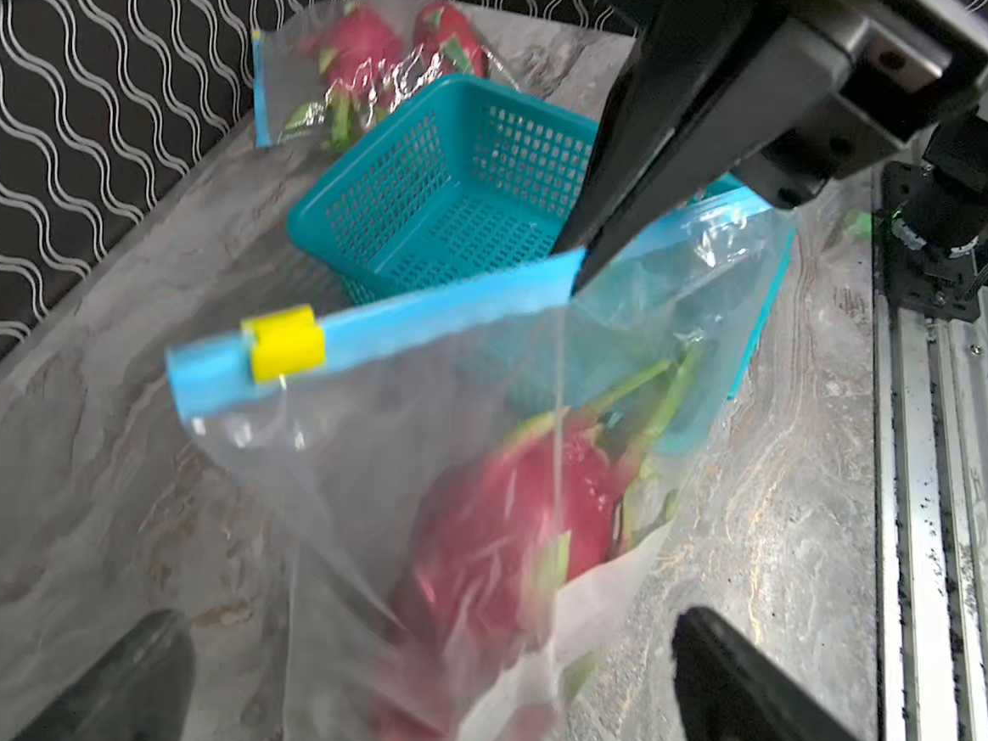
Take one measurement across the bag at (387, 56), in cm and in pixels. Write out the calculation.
True size ≈ 26.5 cm
Edges: (255, 104), (472, 26)
Apparent size = sqrt((472 - 255)^2 + (104 - 26)^2) = 231 px
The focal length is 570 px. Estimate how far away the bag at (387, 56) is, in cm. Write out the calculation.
Depth = focal length * true size / apparent size = 570 * 26.5 / 231 = 65.4 cm
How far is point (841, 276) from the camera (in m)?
0.548
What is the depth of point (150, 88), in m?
0.615
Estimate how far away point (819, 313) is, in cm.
52.3
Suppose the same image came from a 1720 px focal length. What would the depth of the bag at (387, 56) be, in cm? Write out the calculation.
Depth = focal length * true size / apparent size = 1720 * 26.5 / 231 = 197.3 cm
